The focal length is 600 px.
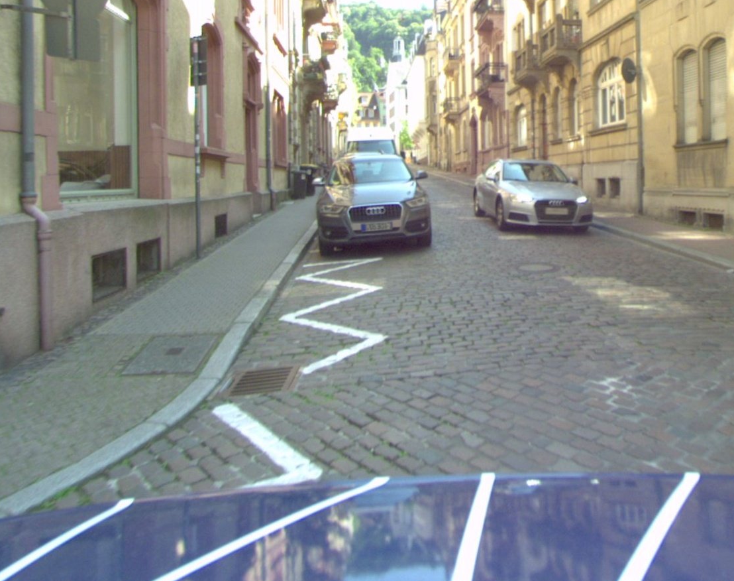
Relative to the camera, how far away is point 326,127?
36.6 meters

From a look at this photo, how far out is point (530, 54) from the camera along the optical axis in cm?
1958

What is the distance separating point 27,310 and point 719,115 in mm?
10570

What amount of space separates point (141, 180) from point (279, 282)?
86.0 inches

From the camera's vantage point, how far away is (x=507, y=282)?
7.81m

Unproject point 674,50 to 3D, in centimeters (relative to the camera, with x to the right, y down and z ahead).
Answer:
(632, -479, 1081)

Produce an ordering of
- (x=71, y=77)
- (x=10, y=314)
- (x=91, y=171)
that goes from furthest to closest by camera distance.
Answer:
(x=91, y=171) > (x=10, y=314) > (x=71, y=77)

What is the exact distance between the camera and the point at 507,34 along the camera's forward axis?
25233 millimetres

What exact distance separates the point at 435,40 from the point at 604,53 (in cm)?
4070

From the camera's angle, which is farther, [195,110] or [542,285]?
[195,110]

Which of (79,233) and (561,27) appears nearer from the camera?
(79,233)

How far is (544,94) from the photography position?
20556 millimetres

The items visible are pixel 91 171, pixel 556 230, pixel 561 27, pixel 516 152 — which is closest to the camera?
pixel 91 171

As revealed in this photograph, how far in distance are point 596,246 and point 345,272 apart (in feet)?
14.2

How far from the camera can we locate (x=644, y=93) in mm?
12374

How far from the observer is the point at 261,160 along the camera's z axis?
51.4ft

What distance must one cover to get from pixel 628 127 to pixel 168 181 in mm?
10330

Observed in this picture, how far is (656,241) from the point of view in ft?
32.4

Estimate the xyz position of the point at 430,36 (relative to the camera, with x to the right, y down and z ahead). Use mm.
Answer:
(5859, -22942, 52145)

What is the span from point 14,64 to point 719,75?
1044 centimetres

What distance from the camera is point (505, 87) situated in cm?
2584

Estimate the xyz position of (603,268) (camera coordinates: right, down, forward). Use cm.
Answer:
(333, -26, 808)

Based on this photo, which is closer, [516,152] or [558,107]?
[558,107]
